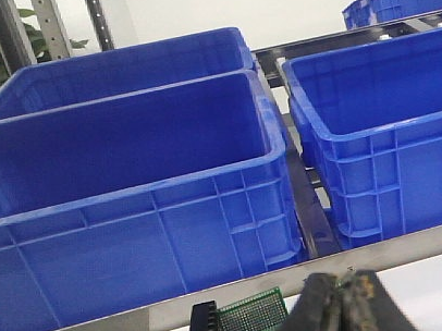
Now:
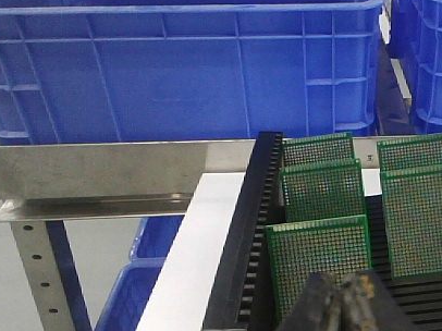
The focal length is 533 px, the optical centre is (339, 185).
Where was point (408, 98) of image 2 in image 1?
[330, 210]
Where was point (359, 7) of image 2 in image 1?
[264, 161]
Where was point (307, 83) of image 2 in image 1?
[231, 232]
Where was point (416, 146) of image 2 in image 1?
hidden
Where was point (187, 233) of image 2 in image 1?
out of view
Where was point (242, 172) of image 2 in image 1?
[186, 326]
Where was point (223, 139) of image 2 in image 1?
[162, 300]
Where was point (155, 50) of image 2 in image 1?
[79, 239]
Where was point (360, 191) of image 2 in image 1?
out of view
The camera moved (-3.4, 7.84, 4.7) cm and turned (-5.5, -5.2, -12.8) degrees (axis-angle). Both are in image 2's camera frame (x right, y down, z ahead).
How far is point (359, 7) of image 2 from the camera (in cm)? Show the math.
In image 1: (264, 161)
Lens distortion: small
With the camera's turn undone = (264, 161) rotated by (5.5, 5.2, 12.8) degrees = (325, 99)
Parallax in y = 99 - 7 = 92 px
Pixels from centre = 99 - 185 = -86 px
Depth = (focal length · move down - pixels from centre · move ahead) / parallax = (533 · 7.84 - (-86) · 4.7) / 92 = (4178.72 - (-404.2)) / 92 = 4582.92 / 92 = 49.8 cm
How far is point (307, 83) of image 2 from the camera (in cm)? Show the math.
In image 1: (231, 232)
Lens distortion: small
With the camera's turn undone = (231, 232) rotated by (5.5, 5.2, 12.8) degrees = (278, 161)
Parallax in y = 161 - 83 = 78 px
Pixels from centre = 161 - 185 = -24 px
Depth = (focal length · move down - pixels from centre · move ahead) / parallax = (533 · 7.84 - (-24) · 4.7) / 78 = (4178.72 - (-112.8)) / 78 = 4291.52 / 78 = 55.0 cm
